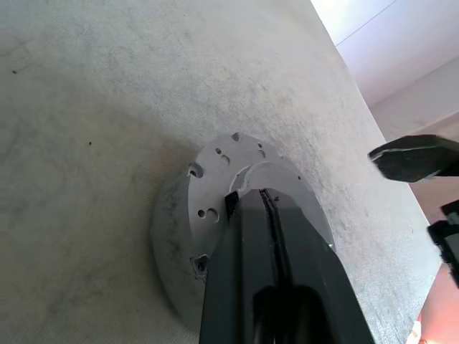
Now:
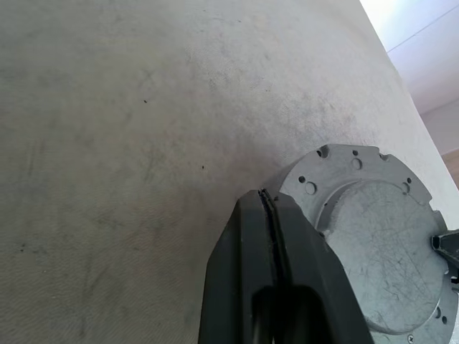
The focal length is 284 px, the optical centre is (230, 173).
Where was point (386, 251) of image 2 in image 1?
hidden
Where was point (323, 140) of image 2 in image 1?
[250, 120]
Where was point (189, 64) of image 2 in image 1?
[83, 36]
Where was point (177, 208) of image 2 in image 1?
[48, 187]
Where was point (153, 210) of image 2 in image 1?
[13, 190]
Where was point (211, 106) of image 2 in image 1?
[108, 81]
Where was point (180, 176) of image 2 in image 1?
[57, 153]
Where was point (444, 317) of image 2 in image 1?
hidden
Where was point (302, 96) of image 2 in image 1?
[228, 76]
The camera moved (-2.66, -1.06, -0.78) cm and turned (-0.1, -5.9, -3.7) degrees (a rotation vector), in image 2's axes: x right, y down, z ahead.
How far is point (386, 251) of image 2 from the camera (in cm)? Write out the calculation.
Same point in image 1: hidden, so can't triangulate
Depth by eye: about 10.5 cm
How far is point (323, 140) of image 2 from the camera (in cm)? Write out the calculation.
Same point in image 1: (250, 120)
Lens distortion: small
Without the rotation = (250, 120) rotated by (0.1, 5.9, 3.7) degrees = (283, 121)
Shift in x = 283 - 323 = -40 px
Pixels from centre = 283 - 230 = 53 px
Depth = (focal length * move right - pixels from centre * move ahead) / shift = (284 * (-2.66) - 53 * (-0.78)) / (-40) = (-755.44 - (-41.34)) / (-40) = -714.1 / (-40) = 17.9 cm
